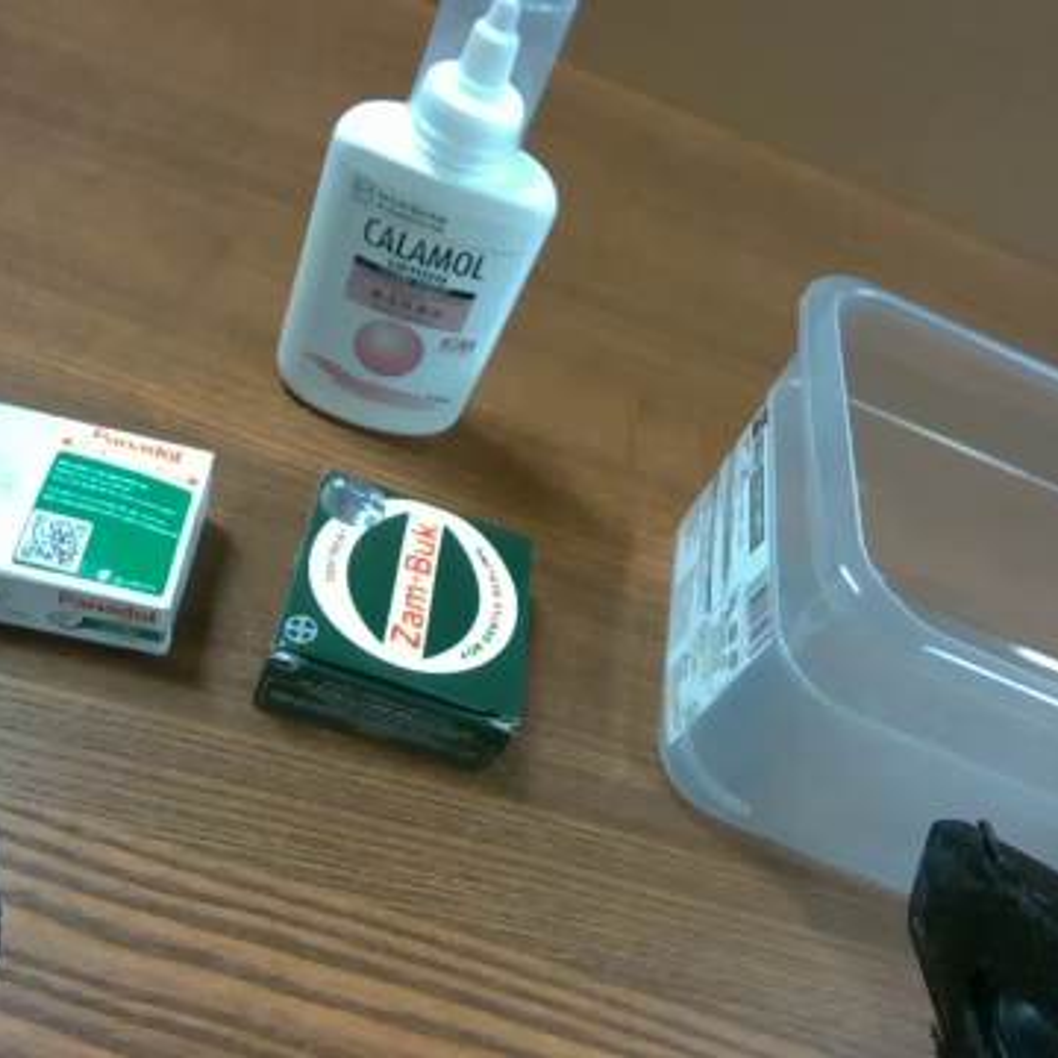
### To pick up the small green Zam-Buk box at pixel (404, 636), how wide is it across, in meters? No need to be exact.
Maybe 0.06m.

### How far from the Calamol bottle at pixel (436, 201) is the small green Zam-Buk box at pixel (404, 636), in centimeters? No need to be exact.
Estimated: 11cm.

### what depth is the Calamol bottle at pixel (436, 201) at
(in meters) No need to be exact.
0.24m.

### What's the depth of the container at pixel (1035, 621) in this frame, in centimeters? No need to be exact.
The depth is 33cm.

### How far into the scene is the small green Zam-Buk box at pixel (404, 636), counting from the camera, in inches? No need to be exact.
9in.

